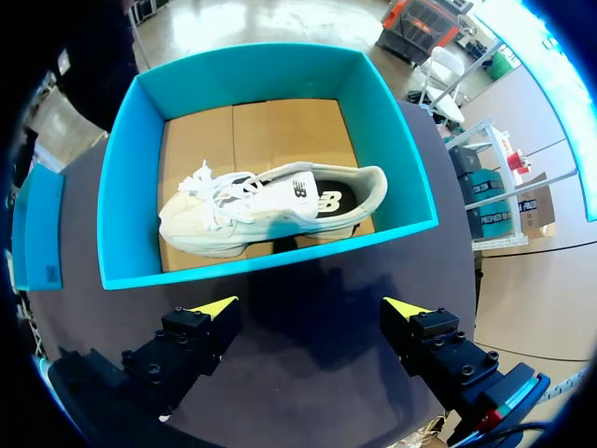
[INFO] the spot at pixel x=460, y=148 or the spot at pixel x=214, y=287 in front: spot at pixel x=214, y=287
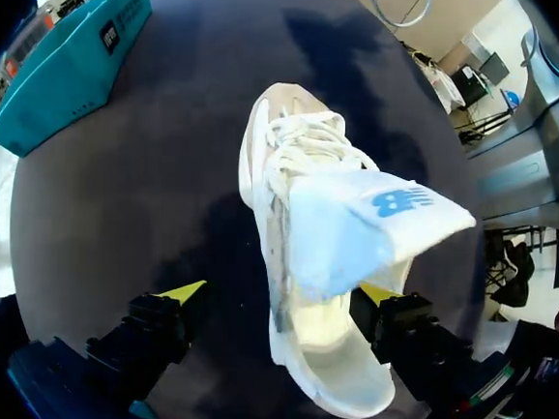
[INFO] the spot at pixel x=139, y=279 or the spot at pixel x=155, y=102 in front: spot at pixel x=139, y=279
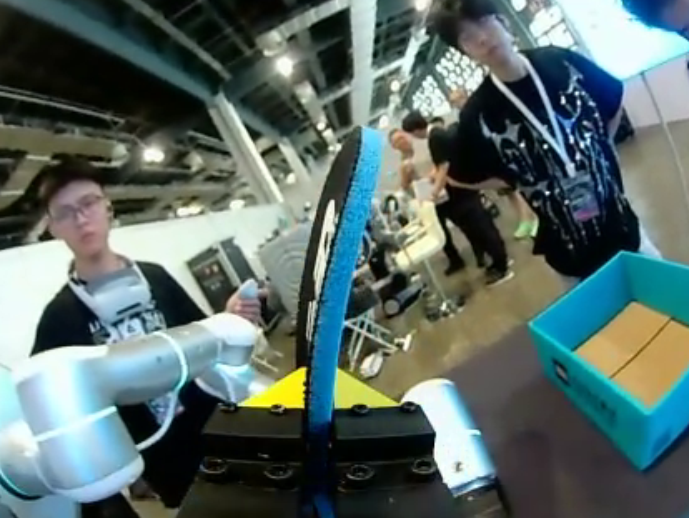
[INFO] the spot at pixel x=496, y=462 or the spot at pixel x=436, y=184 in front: spot at pixel x=496, y=462
